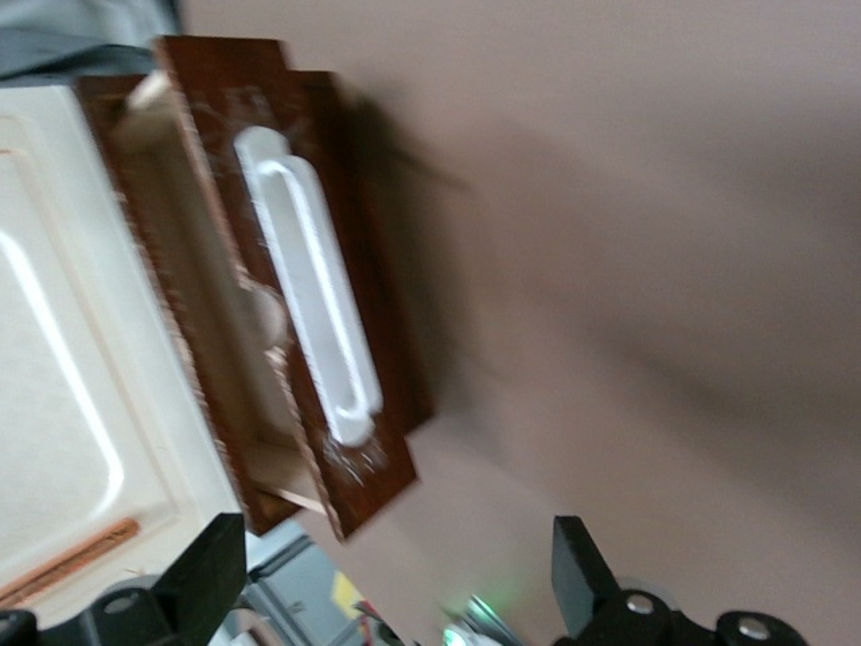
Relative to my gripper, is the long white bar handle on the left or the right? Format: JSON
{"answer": "left"}
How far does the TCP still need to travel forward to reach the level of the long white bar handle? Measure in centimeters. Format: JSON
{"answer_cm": 18.5}
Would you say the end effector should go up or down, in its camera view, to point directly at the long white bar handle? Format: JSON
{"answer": "up"}
